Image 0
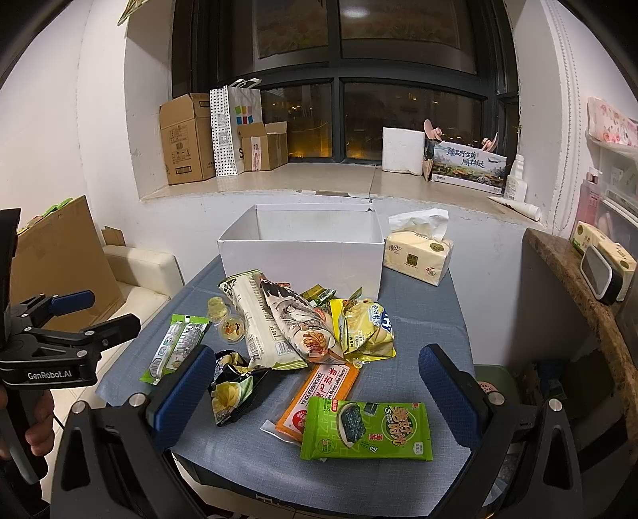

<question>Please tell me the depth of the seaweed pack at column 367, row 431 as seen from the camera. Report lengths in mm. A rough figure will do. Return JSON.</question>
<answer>{"estimate_mm": 227}</answer>
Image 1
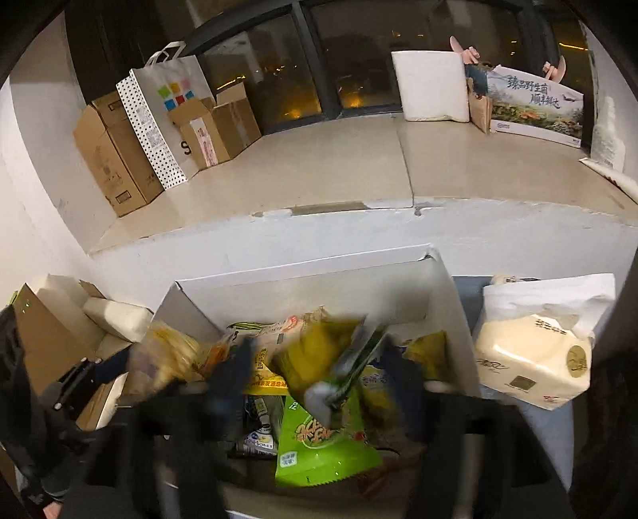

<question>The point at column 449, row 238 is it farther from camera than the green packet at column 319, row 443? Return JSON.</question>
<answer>{"estimate": true}</answer>
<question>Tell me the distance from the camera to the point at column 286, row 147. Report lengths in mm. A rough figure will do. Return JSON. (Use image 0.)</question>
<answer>{"estimate_mm": 1056}</answer>
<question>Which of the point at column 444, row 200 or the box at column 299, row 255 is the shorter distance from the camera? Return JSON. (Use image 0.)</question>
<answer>{"estimate": "box at column 299, row 255"}</answer>
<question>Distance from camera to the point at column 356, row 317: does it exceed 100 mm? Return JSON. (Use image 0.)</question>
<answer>{"estimate": true}</answer>
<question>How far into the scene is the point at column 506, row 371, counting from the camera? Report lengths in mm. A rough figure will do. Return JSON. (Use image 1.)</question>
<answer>{"estimate_mm": 155}</answer>
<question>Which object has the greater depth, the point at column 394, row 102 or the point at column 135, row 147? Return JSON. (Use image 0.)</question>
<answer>{"estimate": "point at column 394, row 102"}</answer>
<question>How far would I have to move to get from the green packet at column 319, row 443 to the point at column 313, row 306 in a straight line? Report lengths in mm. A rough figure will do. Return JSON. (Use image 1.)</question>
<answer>{"estimate_mm": 145}</answer>
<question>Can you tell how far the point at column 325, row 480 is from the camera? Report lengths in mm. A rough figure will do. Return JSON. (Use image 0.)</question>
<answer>{"estimate_mm": 196}</answer>
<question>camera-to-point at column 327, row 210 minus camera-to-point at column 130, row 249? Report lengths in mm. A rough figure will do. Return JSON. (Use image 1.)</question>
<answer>{"estimate_mm": -163}</answer>
